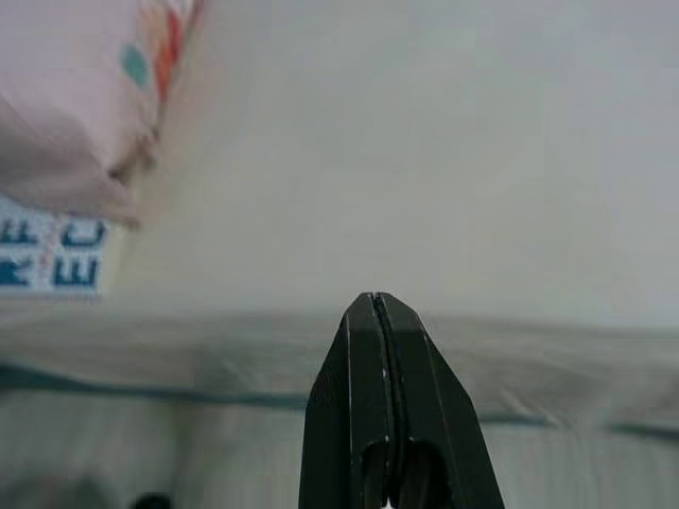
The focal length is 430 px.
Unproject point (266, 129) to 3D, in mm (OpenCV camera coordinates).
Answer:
(-77, -130, 468)

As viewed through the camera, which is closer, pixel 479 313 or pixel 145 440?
pixel 479 313

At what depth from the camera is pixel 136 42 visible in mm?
412

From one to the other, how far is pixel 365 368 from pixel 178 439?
2.912 feet

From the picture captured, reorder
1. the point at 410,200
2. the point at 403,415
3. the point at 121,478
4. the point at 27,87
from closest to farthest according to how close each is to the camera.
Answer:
1. the point at 403,415
2. the point at 27,87
3. the point at 410,200
4. the point at 121,478

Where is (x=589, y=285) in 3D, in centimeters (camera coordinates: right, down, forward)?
(24.7, 3.7, 41.6)

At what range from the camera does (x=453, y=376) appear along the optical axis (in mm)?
78

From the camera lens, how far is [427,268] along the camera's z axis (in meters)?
0.41

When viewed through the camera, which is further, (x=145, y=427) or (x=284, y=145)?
(x=145, y=427)

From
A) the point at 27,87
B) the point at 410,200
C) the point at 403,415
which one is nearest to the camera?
the point at 403,415

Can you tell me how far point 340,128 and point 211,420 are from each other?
65.1 cm

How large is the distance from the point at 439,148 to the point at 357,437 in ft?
1.46

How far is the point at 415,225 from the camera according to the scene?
0.43 metres

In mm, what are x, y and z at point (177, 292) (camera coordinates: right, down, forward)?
(-149, 41, 398)

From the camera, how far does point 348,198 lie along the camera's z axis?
436 mm

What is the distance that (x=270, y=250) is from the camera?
1.338ft

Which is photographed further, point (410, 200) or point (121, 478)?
point (121, 478)

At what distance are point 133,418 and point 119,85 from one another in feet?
2.29

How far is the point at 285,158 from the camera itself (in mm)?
453

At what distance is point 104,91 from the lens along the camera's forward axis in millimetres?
365

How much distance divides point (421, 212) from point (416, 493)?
0.38 metres

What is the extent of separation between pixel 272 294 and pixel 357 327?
31.9 centimetres

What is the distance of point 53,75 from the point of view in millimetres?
355
